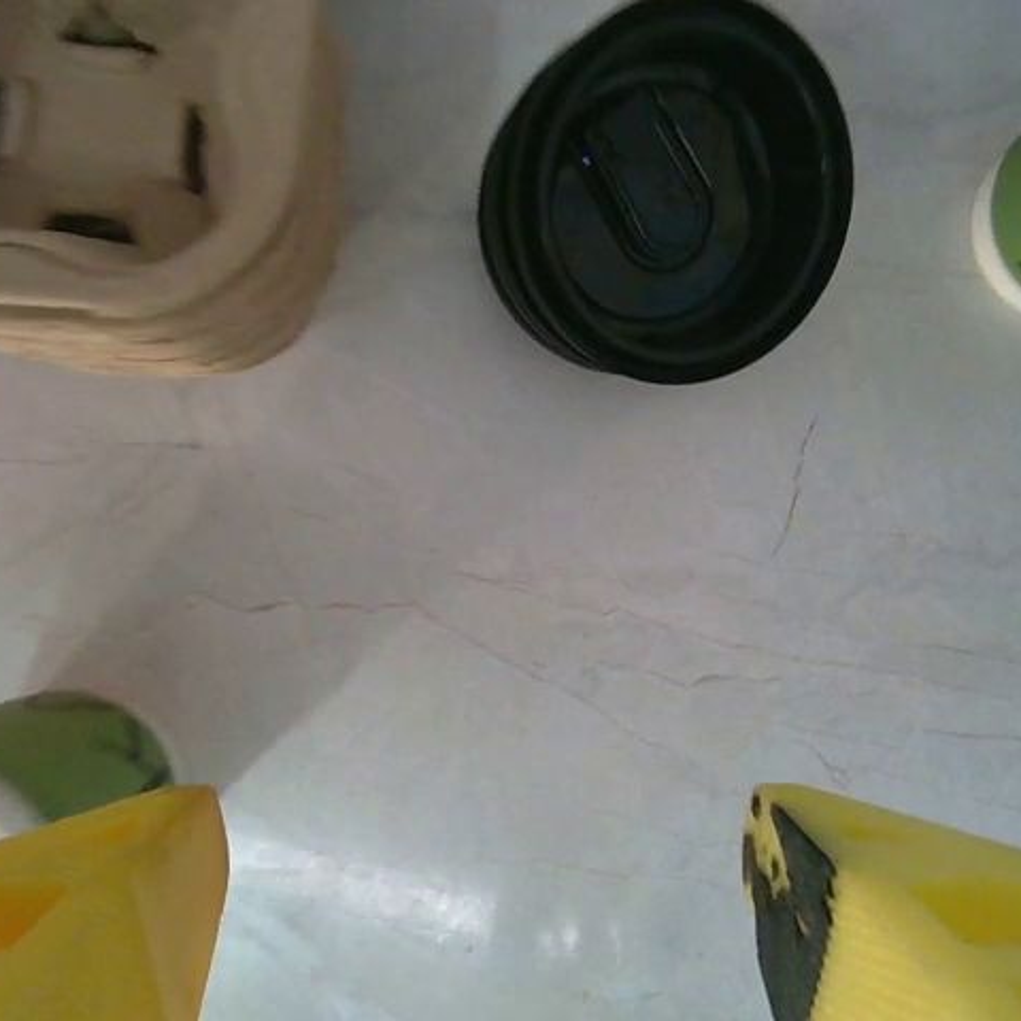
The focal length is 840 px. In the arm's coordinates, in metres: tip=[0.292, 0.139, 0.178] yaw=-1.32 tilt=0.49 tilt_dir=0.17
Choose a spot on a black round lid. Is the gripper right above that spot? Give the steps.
Black round lid: pixel (666, 186)
Spot straight below the gripper: (458, 642)
Gap right in the picture ≈ 0.056 m
Gap up in the picture ≈ 0.126 m
Picture right, in the arm's axes = (cos(yaw), sin(yaw)) = (cos(-1.32), sin(-1.32)) = (0.248, -0.969)
Picture up, in the arm's axes = (-sin(yaw), cos(yaw)) = (0.969, 0.248)
Move = gap right * picture right + gap up * picture up = 0.056 * (0.248, -0.969) + 0.126 * (0.969, 0.248) = (0.136, -0.023) m
Target = tip + move = (0.292, 0.139) + (0.136, -0.023) = (0.428, 0.116) m
Distance to move = sqrt(0.136^2 + (-0.023)^2) = 0.138 m
Lined up (within 0.02 m)? 0.138 >= 0.02, so no
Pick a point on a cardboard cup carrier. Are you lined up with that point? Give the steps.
Cardboard cup carrier: pixel (77, 171)
Spot straight below the gripper: (458, 642)
Gap right in the picture ≈ -0.092 m
Gap up in the picture ≈ 0.123 m
Picture right, in the arm's axes = (cos(yaw), sin(yaw)) = (cos(-1.32), sin(-1.32)) = (0.248, -0.969)
Picture up, in the arm's axes = (-sin(yaw), cos(yaw)) = (0.969, 0.248)
Move = gap right * picture right + gap up * picture up = -0.092 * (0.248, -0.969) + 0.123 * (0.969, 0.248) = (0.096, 0.120) m
Target = tip + move = (0.292, 0.139) + (0.096, 0.120) = (0.388, 0.259) m
Distance to move = sqrt(0.096^2 + 0.120^2) = 0.154 m
Lined up (within 0.02 m)? 0.154 >= 0.02, so no
